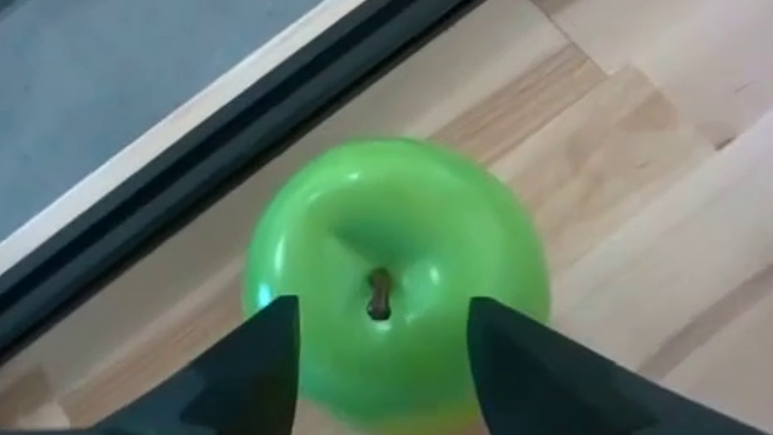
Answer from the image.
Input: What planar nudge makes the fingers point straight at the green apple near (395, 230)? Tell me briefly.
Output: 0.003 m right and 0.012 m up.
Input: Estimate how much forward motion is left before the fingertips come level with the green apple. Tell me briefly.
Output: The green apple: 0.020 m.
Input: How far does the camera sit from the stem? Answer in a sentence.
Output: The stem sits about 0.119 m away.
